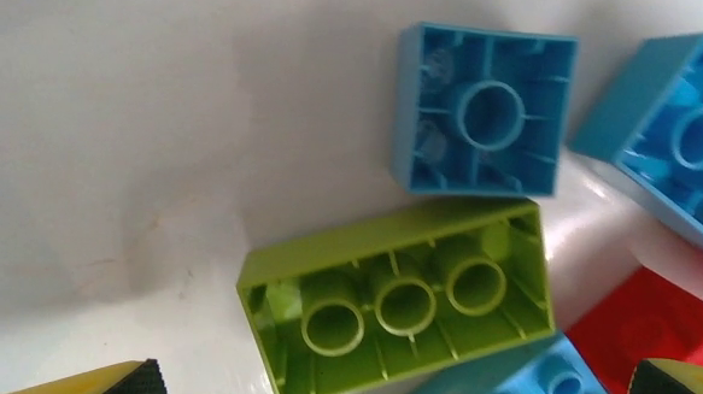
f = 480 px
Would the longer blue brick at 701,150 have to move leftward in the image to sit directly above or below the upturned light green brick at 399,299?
yes
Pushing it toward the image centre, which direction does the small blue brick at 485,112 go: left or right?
left
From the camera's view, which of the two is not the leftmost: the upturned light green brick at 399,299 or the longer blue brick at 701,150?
the longer blue brick
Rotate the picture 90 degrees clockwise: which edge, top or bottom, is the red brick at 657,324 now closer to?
bottom
